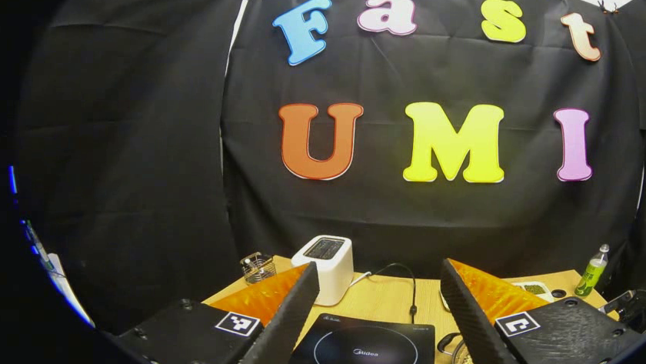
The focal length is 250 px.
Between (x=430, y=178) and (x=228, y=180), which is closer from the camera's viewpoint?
(x=430, y=178)

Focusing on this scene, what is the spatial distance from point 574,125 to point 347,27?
3.014 feet

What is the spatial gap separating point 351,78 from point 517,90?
0.578m

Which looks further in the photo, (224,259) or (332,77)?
(224,259)

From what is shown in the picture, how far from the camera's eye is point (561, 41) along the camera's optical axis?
415 millimetres

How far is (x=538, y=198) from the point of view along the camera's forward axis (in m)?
0.568

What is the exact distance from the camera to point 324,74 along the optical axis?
0.789 meters

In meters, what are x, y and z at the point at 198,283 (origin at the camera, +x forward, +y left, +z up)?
(0.810, 0.521, -0.455)

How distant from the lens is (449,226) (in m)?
0.700

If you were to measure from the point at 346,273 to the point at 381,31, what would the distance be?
0.901 metres

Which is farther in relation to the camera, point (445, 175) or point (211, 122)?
point (211, 122)

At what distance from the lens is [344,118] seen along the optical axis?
77.7cm

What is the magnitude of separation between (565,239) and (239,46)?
5.238 ft

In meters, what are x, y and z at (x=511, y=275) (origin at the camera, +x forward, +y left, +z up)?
(0.637, -0.642, -0.416)

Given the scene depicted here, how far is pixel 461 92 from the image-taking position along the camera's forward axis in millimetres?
637

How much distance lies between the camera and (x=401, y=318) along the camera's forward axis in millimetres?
505

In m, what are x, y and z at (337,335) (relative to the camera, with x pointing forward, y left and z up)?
(0.425, -0.003, -0.369)

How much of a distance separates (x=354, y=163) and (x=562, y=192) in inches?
29.03

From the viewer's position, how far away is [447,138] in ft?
2.218

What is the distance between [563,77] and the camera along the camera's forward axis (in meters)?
0.457

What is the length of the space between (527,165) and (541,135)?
5.09 inches
